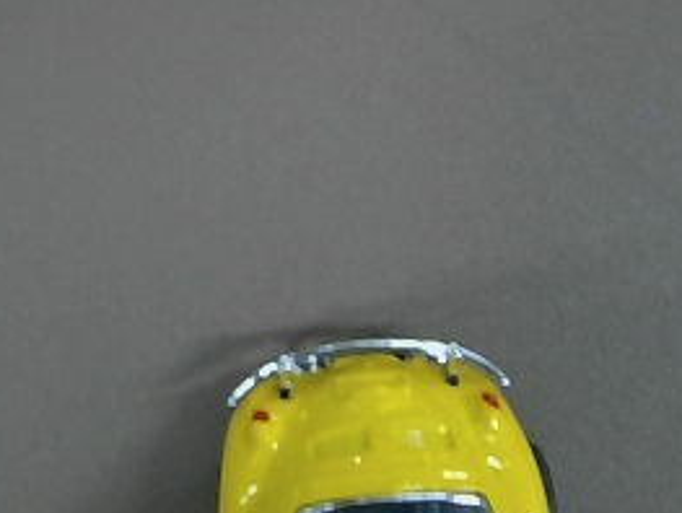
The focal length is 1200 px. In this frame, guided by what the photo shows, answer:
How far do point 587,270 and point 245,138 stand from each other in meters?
0.06

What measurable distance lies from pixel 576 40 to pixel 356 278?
0.05m

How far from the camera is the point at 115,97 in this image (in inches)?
7.60

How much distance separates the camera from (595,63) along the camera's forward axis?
19.8cm

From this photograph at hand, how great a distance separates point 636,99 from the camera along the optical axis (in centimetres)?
19.8

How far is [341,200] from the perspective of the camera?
7.60 inches

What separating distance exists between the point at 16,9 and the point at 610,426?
117 mm

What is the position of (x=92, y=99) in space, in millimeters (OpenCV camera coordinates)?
(-41, -26, 193)

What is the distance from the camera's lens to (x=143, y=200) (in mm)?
192

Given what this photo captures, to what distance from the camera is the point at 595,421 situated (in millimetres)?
193

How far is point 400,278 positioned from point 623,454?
44mm

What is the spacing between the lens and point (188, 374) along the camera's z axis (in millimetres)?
190

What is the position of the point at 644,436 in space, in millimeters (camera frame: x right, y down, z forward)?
(47, 28, 193)

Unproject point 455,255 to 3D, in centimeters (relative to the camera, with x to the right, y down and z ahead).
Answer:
(1.8, 0.0, 19.3)

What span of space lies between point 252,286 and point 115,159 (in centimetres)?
3.0

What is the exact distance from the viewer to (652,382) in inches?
7.63

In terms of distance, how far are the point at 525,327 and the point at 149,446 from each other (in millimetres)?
62

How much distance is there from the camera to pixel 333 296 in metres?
0.19
